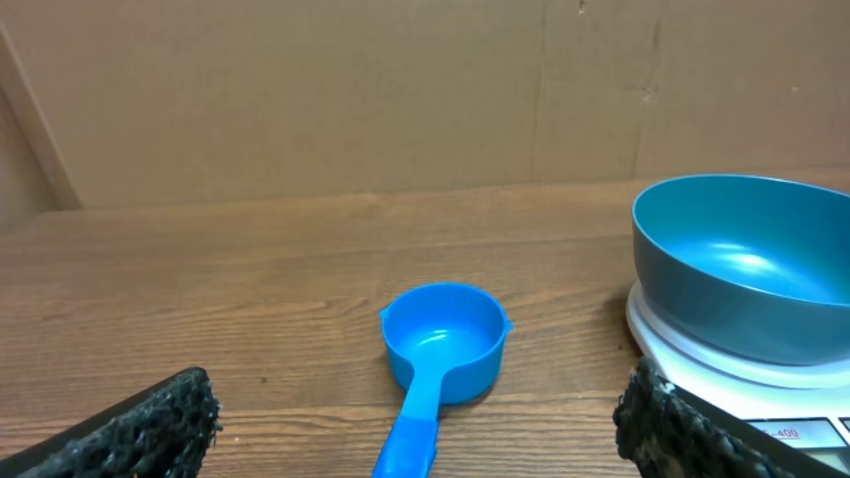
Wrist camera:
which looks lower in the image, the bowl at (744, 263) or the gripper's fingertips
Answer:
The gripper's fingertips are lower in the image.
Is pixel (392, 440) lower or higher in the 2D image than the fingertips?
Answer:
Pixel (392, 440) is lower in the 2D image.
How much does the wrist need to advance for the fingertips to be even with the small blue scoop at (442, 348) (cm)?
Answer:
Approx. 19.0 centimetres.
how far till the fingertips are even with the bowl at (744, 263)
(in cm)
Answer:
The bowl at (744, 263) is 22.8 centimetres ahead.
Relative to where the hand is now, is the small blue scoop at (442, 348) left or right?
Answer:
Going by the photo, right.
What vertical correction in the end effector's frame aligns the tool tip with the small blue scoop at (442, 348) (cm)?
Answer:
The gripper should go 14.8 centimetres down.
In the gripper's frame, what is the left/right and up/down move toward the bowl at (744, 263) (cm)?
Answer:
Go 25.4 centimetres right and 9.5 centimetres down.
